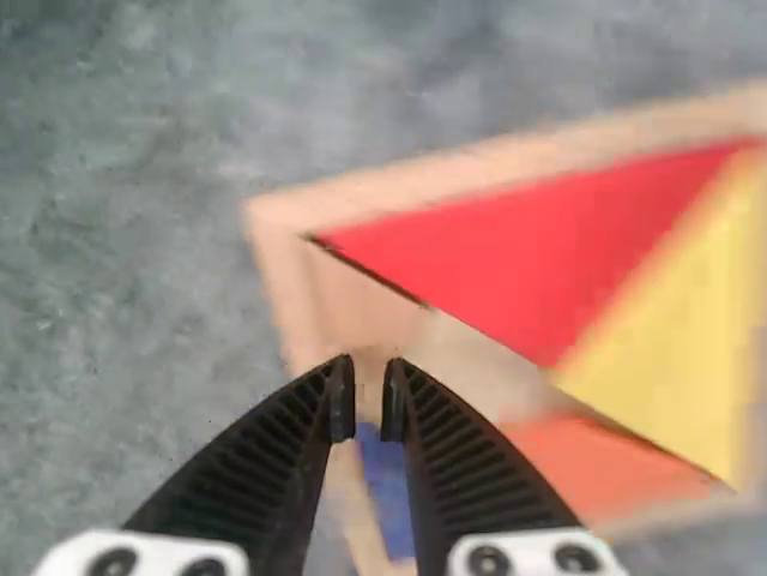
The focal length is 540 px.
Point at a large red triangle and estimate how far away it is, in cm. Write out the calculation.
Pixel: (523, 263)
Endpoints: (533, 184), (569, 345)
Span in pixels = √((569 − 533)² + (345 − 184)²) = 165 px
True span ≈ 4.4 cm
Distance from the camera = focal length × true span ÷ span in pixels = 540 × 4.4 ÷ 165 = 14.4 cm
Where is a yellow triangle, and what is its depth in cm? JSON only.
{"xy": [664, 365], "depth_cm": 14.7}
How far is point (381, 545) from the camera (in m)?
0.162
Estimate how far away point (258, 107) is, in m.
0.118
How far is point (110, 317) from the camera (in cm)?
13.2
